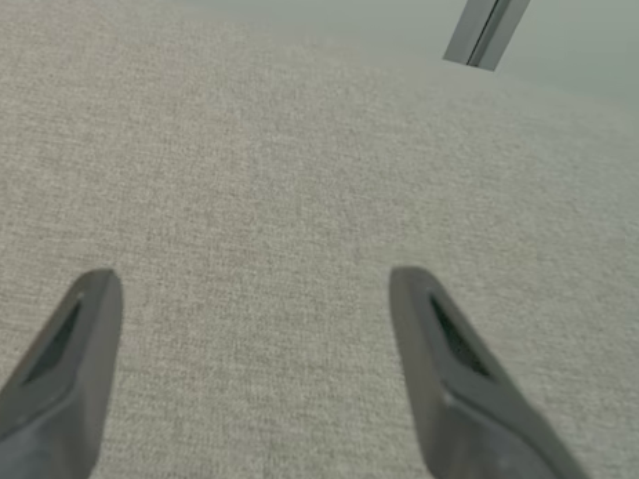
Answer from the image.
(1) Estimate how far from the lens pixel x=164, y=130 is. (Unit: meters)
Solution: 0.262 m from the camera.
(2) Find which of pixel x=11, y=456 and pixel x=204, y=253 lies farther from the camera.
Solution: That would be pixel x=204, y=253.
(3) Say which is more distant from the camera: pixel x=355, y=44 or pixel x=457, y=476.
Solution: Farther: pixel x=355, y=44
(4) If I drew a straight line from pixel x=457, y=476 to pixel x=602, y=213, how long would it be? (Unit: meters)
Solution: Looks like 0.250 m.
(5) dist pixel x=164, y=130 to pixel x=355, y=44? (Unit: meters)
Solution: Straight line: 0.171 m.
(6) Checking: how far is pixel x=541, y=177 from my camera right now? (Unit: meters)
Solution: It's 0.316 m away.
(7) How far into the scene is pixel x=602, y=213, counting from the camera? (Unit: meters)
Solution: Roughly 0.302 m.
